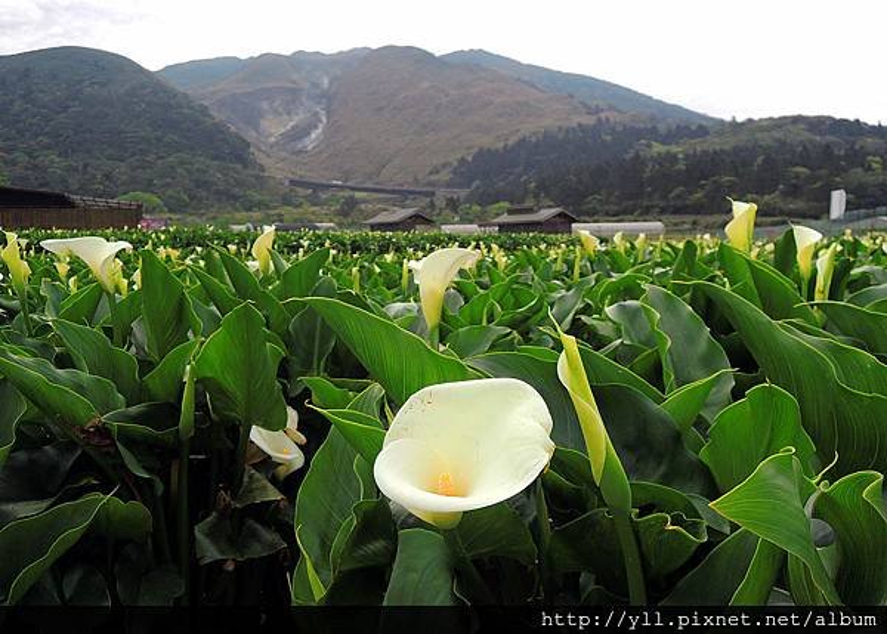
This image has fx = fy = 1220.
How wide is the calla lily stem located at (630, 559) from the gripper's point of view?
About 0.015 meters

Calculate the distance from the calla lily stem located at (630, 559) to the green leaf located at (389, 350).
About 0.298 meters

Range to the green leaf located at (389, 350)?
About 1.153 meters

What's the depth to the calla lily stem located at (630, 559)?
About 1.142 meters

